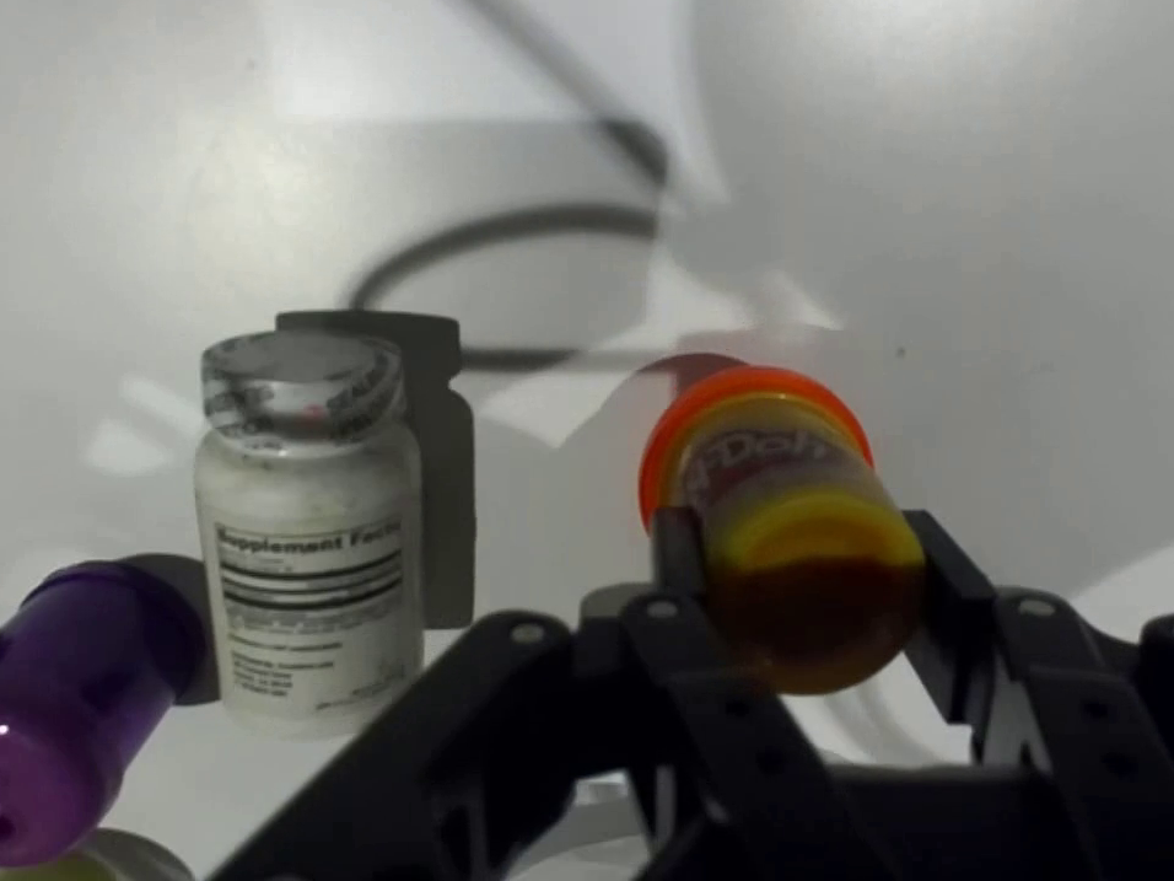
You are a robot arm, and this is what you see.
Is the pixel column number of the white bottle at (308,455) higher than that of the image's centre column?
no
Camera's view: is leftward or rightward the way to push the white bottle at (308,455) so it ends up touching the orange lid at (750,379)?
rightward
